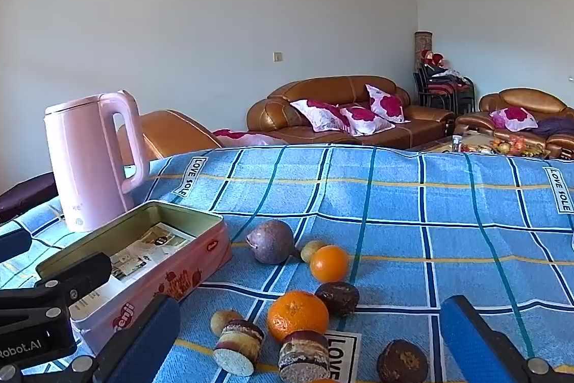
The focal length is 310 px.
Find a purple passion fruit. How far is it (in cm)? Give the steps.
Pixel: (271, 241)
Endpoints: (263, 221), (282, 263)
Apparent size = sqrt((282 - 263)^2 + (263 - 221)^2) = 46 px
True size ≈ 4.7 cm
Distance from the camera = focal length * true size / apparent size = 310 * 4.7 / 46 = 31.7 cm
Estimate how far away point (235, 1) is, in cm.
225.6
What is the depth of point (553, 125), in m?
2.473
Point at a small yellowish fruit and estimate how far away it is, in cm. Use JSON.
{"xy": [312, 249], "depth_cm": 31.9}
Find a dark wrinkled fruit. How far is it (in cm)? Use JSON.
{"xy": [338, 297], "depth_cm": 24.7}
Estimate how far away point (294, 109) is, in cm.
250.0
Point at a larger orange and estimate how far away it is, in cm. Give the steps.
Pixel: (298, 315)
Endpoints: (266, 319), (327, 308)
Apparent size = sqrt((327 - 266)^2 + (319 - 308)^2) = 62 px
True size ≈ 4.6 cm
Distance from the camera = focal length * true size / apparent size = 310 * 4.6 / 62 = 23.0 cm
